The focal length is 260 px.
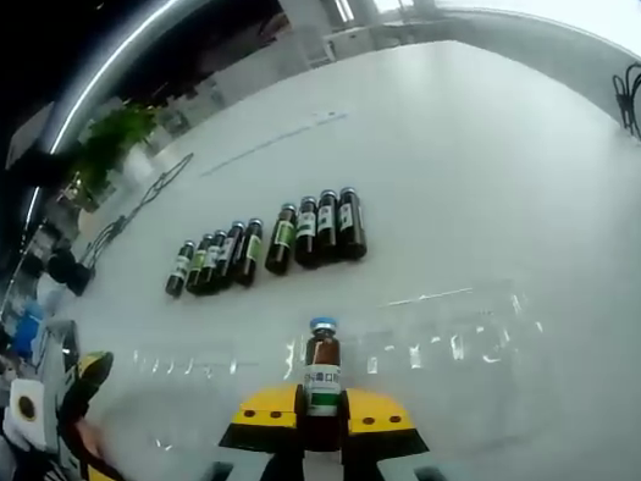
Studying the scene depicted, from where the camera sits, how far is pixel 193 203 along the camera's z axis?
0.378 meters

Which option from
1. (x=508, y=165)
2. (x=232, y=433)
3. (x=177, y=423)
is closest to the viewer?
(x=232, y=433)

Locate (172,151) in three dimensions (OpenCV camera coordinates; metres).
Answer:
(-0.554, -0.343, 0.817)

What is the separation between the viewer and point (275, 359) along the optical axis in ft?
0.506

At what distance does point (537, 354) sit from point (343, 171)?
0.233m

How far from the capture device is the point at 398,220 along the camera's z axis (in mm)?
191

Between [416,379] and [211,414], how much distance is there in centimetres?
14.1

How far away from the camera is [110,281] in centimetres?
37.0

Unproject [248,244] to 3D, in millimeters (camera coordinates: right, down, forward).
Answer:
(-63, 3, 220)

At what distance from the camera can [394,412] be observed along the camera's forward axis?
0.077 metres

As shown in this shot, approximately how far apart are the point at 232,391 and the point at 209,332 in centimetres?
6.0

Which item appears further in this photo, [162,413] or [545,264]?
[162,413]

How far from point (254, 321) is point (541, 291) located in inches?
7.79

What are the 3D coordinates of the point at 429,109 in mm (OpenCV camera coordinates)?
(143, -181, 296)

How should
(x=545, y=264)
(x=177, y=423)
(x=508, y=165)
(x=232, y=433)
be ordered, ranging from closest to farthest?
(x=232, y=433), (x=545, y=264), (x=177, y=423), (x=508, y=165)

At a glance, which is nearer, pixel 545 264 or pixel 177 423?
pixel 545 264

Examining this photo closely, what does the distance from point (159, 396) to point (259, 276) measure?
14.9 centimetres

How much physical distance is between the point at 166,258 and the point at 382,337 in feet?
0.987

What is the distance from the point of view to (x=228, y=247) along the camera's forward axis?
0.750 feet

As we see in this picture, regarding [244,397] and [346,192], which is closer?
[244,397]

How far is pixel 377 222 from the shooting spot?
0.198 m

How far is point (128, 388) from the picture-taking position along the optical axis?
0.186 meters

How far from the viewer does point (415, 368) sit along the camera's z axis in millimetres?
119
